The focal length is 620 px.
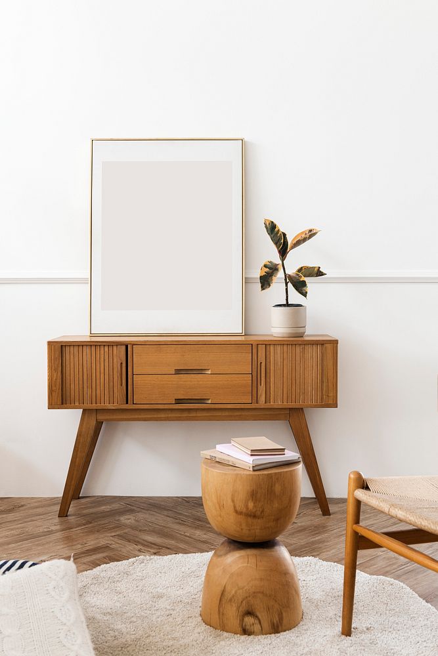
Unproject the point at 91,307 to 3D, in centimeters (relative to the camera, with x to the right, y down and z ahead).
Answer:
(-60, -10, 289)

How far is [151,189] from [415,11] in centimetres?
151

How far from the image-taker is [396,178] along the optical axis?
2936 millimetres

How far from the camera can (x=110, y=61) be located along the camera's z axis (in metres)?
2.94

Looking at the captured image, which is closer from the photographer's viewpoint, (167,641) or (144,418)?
(167,641)

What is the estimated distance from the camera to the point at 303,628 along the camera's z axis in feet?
5.47

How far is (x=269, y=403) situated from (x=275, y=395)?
0.15 ft

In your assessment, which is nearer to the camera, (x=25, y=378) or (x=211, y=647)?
(x=211, y=647)

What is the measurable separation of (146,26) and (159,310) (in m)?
1.36

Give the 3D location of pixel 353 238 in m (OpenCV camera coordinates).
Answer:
(0.64, -0.43, 2.94)

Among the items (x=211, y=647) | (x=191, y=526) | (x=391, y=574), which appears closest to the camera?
(x=211, y=647)

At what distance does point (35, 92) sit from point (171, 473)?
194 cm

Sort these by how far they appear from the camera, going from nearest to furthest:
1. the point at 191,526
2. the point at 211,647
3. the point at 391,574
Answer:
the point at 211,647 → the point at 391,574 → the point at 191,526

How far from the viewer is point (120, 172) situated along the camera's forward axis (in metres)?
2.90

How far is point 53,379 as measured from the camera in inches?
101

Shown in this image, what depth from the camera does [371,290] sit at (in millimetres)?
2961

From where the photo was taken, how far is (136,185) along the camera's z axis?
2.90 meters

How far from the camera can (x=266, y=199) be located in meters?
2.95

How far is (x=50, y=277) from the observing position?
2.95 meters

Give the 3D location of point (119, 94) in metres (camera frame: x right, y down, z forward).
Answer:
(-0.48, -1.12, 2.94)

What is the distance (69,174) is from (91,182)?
0.46ft

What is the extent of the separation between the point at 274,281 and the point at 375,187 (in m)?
0.72
